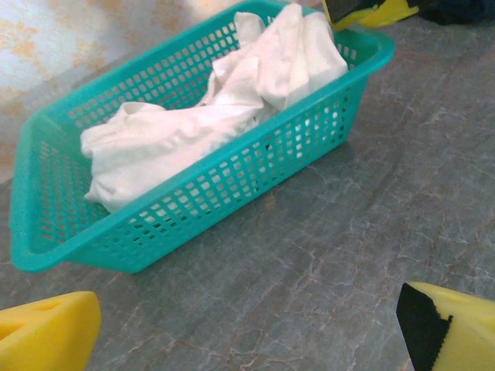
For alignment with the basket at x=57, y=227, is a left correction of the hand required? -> yes
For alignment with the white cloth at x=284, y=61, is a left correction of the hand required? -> no
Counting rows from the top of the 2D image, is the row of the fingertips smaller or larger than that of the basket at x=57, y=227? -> larger
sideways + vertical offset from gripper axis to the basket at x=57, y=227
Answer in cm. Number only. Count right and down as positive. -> -16.8, 7.7
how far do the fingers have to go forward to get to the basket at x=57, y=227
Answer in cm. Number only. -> 15.3
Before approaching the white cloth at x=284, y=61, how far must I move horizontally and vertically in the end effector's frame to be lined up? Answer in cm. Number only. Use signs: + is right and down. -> 3.1, -5.5
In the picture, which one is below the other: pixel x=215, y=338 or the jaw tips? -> pixel x=215, y=338
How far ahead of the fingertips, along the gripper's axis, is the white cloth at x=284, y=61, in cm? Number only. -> 21.9
